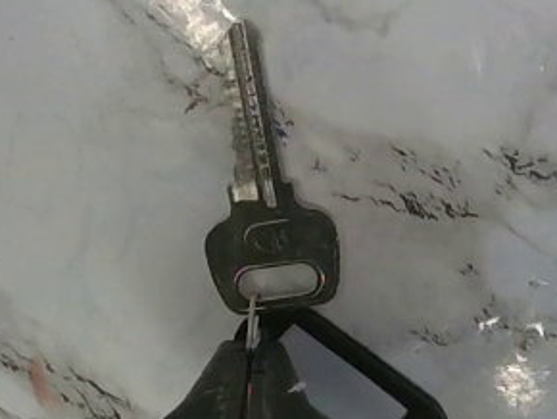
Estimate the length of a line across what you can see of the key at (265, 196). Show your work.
Physical span ≈ 5.3 cm
Edges: (244, 21), (280, 309)
Span in pixels = √((280 - 244)² + (309 - 21)²) = 290 px
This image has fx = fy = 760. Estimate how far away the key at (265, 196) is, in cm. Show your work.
Distance from the camera = focal length × physical span / span in pixels = 760 × 5.3 / 290 = 13.9 cm
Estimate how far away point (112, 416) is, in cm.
16.7
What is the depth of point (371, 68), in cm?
12.5
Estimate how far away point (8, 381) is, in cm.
16.9
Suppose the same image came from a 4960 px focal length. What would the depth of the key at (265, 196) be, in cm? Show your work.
Distance from the camera = focal length × physical span / span in pixels = 4960 × 5.3 / 290 = 90.6 cm
